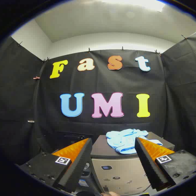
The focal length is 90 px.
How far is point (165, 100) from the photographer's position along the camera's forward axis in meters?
0.84

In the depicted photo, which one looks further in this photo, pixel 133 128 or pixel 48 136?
pixel 48 136

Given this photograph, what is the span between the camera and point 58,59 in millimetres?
1260

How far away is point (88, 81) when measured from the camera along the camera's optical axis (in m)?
1.06

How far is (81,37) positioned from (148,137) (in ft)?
6.93

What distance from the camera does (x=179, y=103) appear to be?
2.144 ft

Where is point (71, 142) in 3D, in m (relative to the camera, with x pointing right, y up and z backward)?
(-0.224, -0.394, -0.600)

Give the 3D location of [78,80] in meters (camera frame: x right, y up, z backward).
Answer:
(-0.252, 0.246, -1.084)

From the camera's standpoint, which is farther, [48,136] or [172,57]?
[48,136]

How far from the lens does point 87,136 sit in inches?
23.87

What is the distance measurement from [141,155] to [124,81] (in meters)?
0.99

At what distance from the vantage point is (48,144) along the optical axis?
93.9 centimetres

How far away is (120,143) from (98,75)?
89.6 centimetres

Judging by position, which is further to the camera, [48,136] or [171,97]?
[48,136]

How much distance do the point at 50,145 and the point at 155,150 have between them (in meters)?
1.31

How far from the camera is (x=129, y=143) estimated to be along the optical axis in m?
0.35

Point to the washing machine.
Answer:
[116,171]

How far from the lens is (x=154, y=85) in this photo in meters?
0.90
